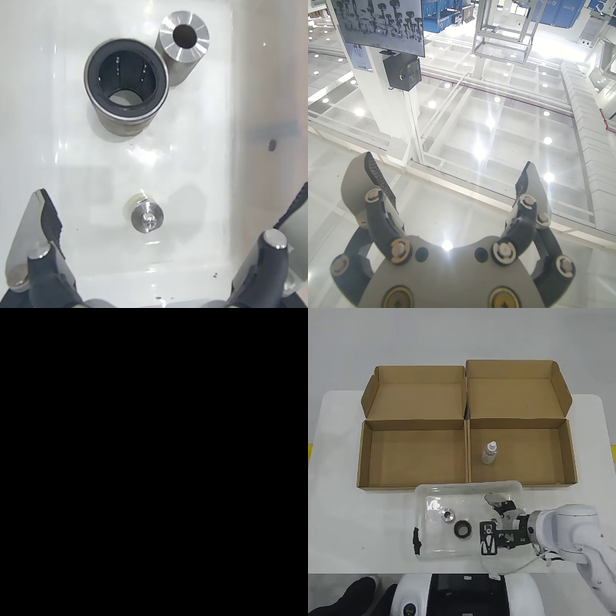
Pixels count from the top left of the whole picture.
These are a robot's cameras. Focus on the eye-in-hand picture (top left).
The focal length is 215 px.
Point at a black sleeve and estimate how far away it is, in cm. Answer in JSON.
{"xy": [127, 87], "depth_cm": 18.1}
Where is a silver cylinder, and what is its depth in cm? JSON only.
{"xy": [183, 44], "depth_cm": 15.6}
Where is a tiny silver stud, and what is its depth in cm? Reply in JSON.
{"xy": [146, 217], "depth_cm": 15.9}
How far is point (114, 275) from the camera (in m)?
0.21
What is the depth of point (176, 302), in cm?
21.5
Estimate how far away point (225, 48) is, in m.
0.21
